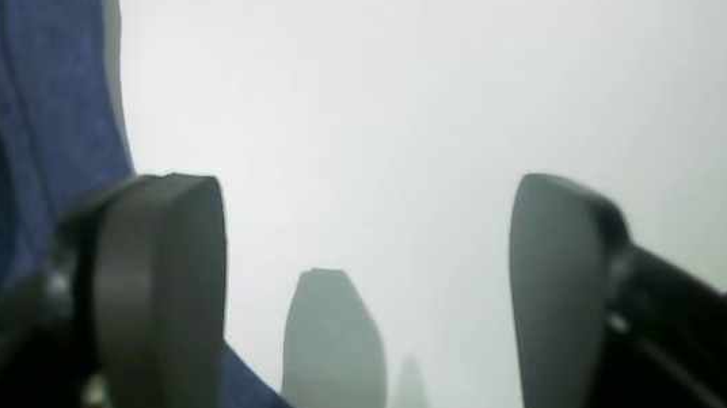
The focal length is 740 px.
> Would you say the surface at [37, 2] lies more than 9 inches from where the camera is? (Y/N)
N
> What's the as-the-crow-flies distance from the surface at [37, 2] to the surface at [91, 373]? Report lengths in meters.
0.117
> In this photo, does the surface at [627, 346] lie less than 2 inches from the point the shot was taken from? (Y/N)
N
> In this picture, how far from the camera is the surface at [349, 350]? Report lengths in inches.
6.6
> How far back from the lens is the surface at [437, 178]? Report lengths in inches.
6.8
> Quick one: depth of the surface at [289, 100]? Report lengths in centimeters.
17.7
